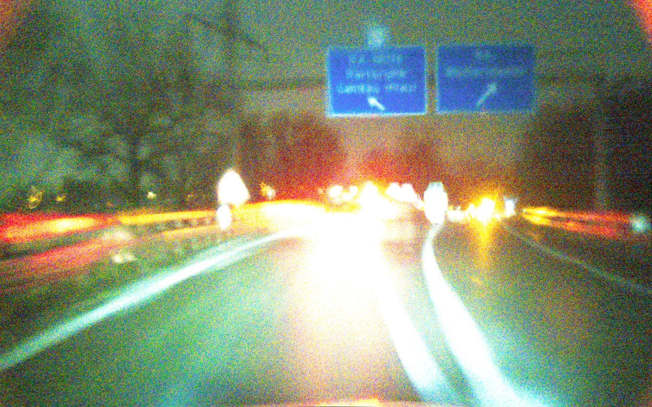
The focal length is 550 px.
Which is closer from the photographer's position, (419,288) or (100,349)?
(100,349)

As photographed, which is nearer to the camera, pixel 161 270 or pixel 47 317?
pixel 47 317

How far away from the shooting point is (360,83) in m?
24.7

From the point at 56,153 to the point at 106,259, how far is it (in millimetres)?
10721

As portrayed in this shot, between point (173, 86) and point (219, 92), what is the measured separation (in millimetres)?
2689

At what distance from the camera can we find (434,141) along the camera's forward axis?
24826 mm

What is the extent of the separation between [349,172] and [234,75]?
669 centimetres

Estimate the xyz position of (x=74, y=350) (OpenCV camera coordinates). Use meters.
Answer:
(-2.66, 1.49, 5.68)

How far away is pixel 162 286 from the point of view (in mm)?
9639

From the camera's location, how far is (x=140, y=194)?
24.9m

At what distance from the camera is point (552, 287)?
10429 millimetres

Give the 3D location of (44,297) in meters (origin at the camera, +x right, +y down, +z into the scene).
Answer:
(-4.20, 1.36, 8.02)

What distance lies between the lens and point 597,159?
2508 cm

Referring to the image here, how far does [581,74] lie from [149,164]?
65.0ft

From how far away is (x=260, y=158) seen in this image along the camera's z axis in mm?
25189

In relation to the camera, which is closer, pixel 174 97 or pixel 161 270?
pixel 161 270

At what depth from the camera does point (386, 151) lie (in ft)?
81.7

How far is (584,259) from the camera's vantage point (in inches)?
635

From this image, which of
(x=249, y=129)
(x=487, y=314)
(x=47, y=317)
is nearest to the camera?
(x=47, y=317)

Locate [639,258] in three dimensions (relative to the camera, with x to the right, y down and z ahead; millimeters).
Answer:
(9497, 1708, 16913)

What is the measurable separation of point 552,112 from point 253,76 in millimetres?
13515

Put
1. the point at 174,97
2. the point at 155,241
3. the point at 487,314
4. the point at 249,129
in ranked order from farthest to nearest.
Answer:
the point at 249,129
the point at 174,97
the point at 155,241
the point at 487,314

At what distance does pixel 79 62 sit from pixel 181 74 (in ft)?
13.2
